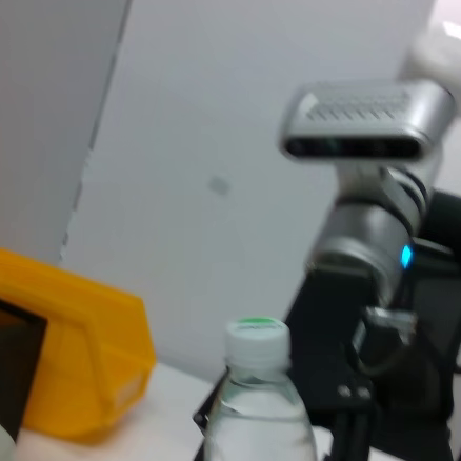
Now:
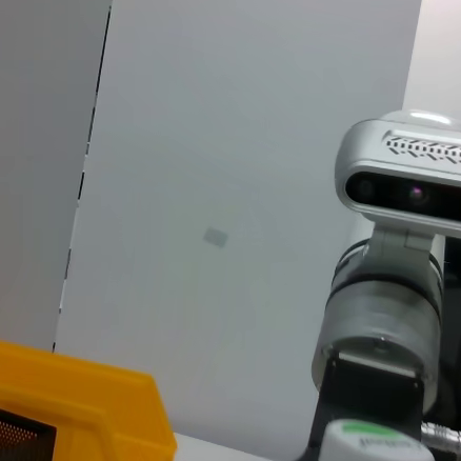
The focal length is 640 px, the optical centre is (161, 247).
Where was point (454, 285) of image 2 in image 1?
[451, 276]
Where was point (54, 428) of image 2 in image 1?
[46, 320]
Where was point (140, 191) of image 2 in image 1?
[153, 134]
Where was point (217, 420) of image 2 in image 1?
[199, 356]
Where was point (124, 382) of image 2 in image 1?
[115, 300]
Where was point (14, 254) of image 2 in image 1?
[28, 176]
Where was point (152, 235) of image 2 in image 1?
[159, 177]
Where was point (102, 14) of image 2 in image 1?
out of view
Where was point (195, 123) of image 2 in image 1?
[213, 75]
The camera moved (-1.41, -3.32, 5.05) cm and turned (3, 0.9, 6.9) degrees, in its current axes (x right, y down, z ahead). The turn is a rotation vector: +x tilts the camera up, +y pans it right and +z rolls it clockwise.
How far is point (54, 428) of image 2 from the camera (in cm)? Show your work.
Same point in image 1: (46, 320)
Lens distortion: small
With the camera's turn undone = (46, 320) rotated by (-3, -0.9, -6.9) degrees = (46, 368)
Shift in y = 368 - 428 = -60 px
Pixels from centre = 368 - 247 = 121 px
Depth = (focal length × move down - pixels from centre × move ahead) / shift = (640 × (-3.32) - 121 × 5.05) / (-60) = (-2124.8 - 611.05) / (-60) = -2735.85 / (-60) = 45.6 cm
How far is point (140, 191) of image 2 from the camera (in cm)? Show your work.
Same point in image 1: (153, 134)
Lens distortion: small
With the camera's turn undone = (153, 134) rotated by (-3, -0.9, -6.9) degrees = (132, 171)
Shift in y = 171 - 191 = -20 px
Pixels from centre = 171 - 247 = -76 px
Depth = (focal length × move down - pixels from centre × move ahead) / shift = (640 × (-3.32) - (-76) × 5.05) / (-20) = (-2124.8 - (-383.8)) / (-20) = -1741 / (-20) = 87.0 cm
